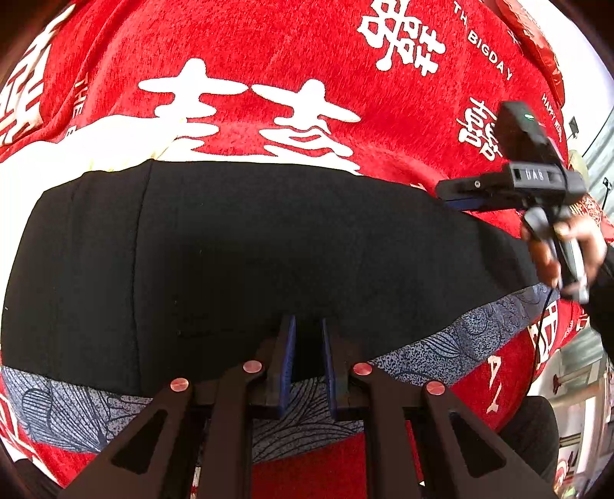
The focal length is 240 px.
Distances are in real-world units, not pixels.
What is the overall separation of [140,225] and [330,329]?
11.7cm

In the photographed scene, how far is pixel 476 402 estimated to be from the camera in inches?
5.87

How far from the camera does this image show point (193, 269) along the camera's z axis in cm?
10.9

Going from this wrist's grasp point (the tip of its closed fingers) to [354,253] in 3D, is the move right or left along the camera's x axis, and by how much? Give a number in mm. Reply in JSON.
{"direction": "right", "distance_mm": 28}

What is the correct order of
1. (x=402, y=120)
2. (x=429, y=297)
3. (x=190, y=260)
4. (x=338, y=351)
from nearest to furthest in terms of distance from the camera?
(x=338, y=351) < (x=190, y=260) < (x=429, y=297) < (x=402, y=120)

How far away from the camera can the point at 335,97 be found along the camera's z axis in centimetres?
32.0

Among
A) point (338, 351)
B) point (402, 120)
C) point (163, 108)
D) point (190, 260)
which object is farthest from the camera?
point (402, 120)

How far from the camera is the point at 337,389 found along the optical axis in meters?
0.069

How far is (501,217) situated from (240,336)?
61.3cm

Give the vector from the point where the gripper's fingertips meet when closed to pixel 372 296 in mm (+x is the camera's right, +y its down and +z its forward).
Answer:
(38, -15, 3)

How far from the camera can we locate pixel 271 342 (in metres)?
0.091

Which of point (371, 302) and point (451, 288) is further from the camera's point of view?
point (451, 288)

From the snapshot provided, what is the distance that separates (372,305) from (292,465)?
0.105 m

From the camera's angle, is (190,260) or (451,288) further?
(451,288)

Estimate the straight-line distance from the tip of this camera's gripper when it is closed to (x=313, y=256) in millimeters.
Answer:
38

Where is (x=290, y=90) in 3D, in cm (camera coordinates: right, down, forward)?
(-2.8, -26.7, 29.8)

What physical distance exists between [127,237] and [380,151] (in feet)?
1.274

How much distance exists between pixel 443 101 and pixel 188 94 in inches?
19.00

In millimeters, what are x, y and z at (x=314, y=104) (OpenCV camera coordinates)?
(10, -256, 324)

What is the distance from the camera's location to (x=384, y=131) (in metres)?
0.379

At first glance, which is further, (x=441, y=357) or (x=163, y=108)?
(x=163, y=108)

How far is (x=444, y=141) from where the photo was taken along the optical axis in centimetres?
42.0

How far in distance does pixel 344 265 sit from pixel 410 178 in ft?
0.902

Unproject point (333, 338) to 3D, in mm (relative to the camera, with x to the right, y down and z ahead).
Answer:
(10, 32, 96)

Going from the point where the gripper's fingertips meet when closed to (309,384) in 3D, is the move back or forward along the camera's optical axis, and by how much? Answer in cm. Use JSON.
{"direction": "back", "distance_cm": 2.8}

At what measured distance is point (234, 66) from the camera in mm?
249

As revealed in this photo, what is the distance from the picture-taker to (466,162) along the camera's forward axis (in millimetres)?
461
